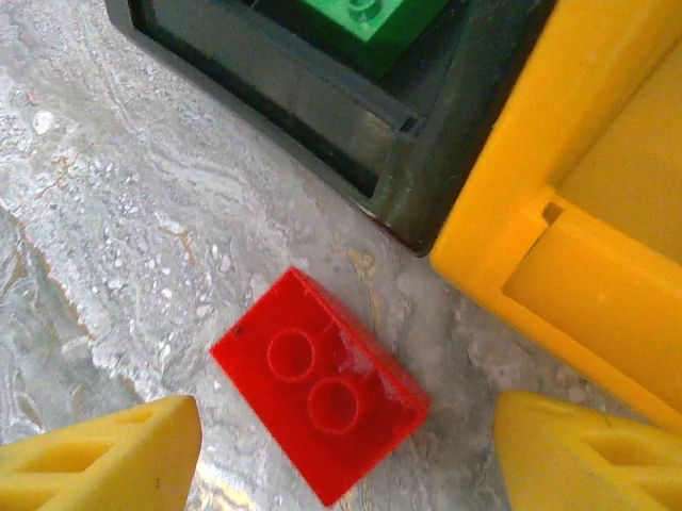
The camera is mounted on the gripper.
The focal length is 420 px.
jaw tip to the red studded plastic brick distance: 0.7 cm
